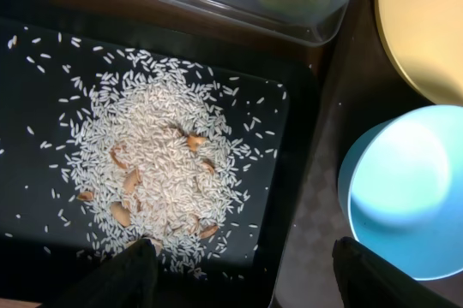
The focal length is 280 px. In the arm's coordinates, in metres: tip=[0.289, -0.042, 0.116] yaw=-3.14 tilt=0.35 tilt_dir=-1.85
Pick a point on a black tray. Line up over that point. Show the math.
Black tray: pixel (13, 272)
Where the gripper would land: (225, 178)
Error right in the picture ≈ -0.153 m
Error up in the picture ≈ -0.065 m
Picture right, in the arm's axes = (cos(yaw), sin(yaw)) = (cos(-3.14), sin(-3.14)) = (-1.000, -0.002)
Picture up, in the arm's axes = (-sin(yaw), cos(yaw)) = (0.002, -1.000)
Move = error right × picture right + error up × picture up = -0.153 × (-1.000, -0.002) + (-0.065) × (0.002, -1.000) = (0.153, 0.065) m
New position = tip + move = (0.289, -0.042) + (0.153, 0.065) = (0.442, 0.023) m
Distance to move = √(0.153² + 0.065²) = 0.166 m
Already lined up (within 0.02 m)? 0.166 ≥ 0.02, so no
